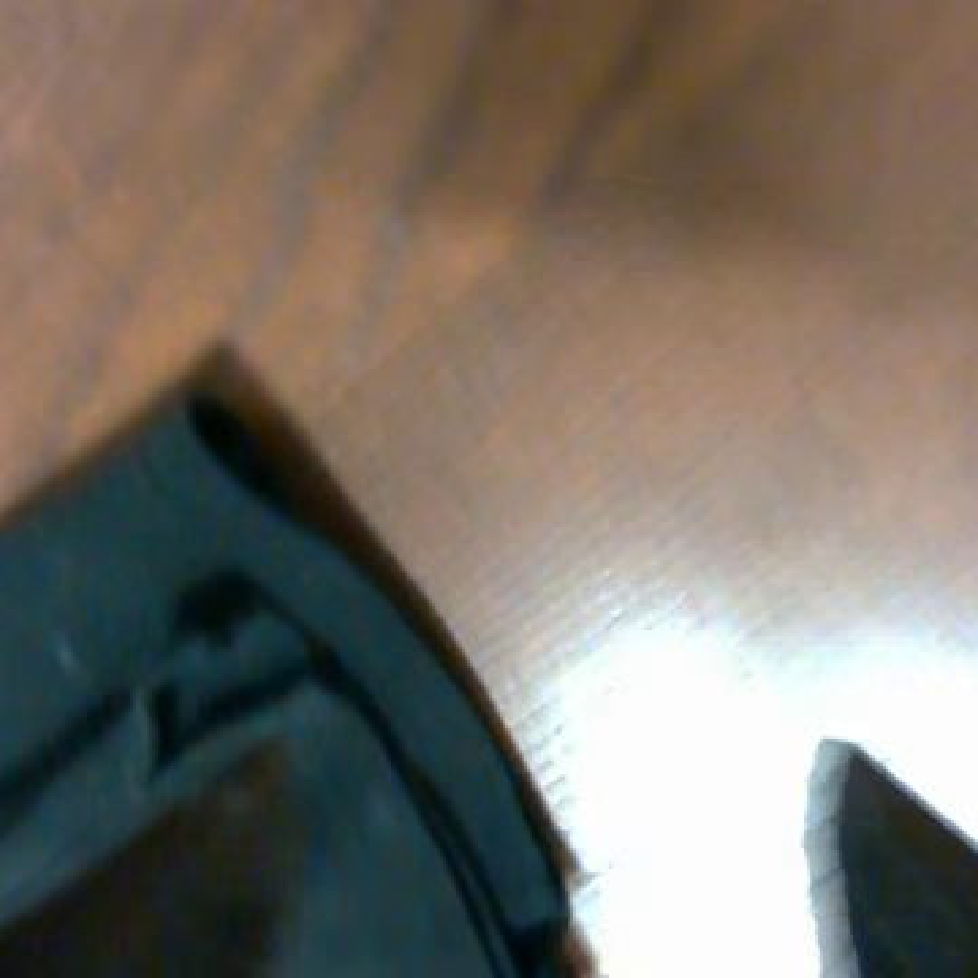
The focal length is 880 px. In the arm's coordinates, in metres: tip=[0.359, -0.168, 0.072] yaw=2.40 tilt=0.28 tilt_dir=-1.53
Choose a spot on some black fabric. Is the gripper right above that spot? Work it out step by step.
Black fabric: at (150, 634)
Going straight down, the gripper lands at: (643, 569)
Error right in the picture ≈ -0.112 m
Error up in the picture ≈ -0.025 m
Picture right, in the arm's axes = (cos(yaw), sin(yaw)) = (cos(2.40), sin(2.40)) = (-0.737, 0.675)
Picture up, in the arm's axes = (-sin(yaw), cos(yaw)) = (-0.675, -0.737)
Move = error right * picture right + error up * picture up = -0.112 * (-0.737, 0.675) + (-0.025) * (-0.675, -0.737) = (0.099, -0.057) m
New position = tip + move = (0.359, -0.168) + (0.099, -0.057) = (0.458, -0.225) m
Distance to move = sqrt(0.099^2 + (-0.057)^2) = 0.114 m
Lined up (within 0.02 m)? 0.114 >= 0.02, so no
